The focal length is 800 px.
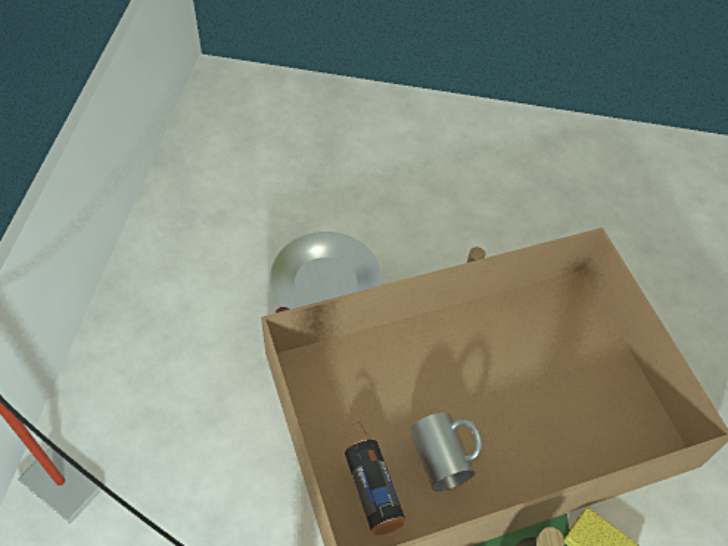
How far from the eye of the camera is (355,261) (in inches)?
57.08

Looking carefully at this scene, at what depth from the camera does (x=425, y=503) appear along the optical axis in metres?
1.21

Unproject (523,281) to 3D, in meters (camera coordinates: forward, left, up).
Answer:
(1.427, -0.284, -0.015)

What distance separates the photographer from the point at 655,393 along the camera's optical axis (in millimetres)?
1332

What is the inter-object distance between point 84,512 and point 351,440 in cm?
41.1

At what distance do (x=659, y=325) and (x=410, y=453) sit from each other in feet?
1.45

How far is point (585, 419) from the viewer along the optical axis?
1.30m

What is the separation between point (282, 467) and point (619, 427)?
544 mm

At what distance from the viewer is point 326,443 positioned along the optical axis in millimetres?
1259

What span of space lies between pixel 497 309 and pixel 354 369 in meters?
0.28

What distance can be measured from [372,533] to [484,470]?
20.1 cm

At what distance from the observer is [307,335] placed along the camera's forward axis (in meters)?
1.33

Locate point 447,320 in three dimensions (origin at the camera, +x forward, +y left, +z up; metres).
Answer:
(1.395, -0.145, -0.083)

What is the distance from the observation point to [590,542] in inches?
45.74

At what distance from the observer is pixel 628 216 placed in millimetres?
1547

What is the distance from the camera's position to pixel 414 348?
1.36 meters

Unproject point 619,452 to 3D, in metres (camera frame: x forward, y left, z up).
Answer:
(1.270, -0.405, -0.284)
